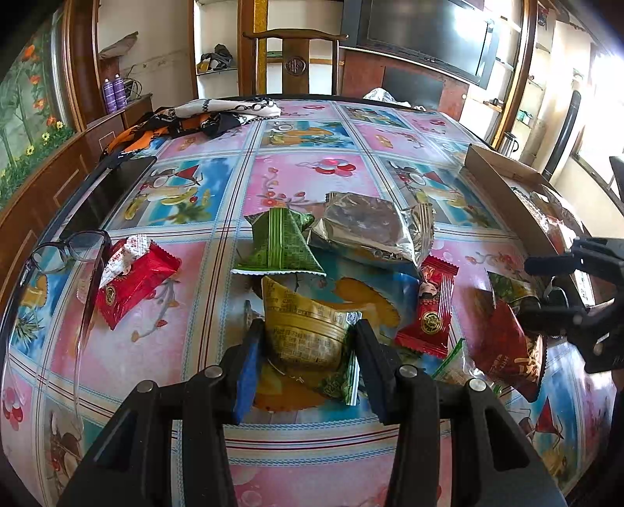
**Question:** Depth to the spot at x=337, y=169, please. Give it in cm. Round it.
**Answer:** ~25 cm

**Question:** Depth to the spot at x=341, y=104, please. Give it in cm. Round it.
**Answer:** ~47 cm

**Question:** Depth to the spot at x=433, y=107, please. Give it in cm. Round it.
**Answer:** ~139 cm

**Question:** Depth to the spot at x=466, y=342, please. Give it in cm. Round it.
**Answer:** ~13 cm

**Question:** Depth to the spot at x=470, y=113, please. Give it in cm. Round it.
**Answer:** ~143 cm

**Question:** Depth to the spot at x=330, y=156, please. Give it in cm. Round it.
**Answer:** ~27 cm

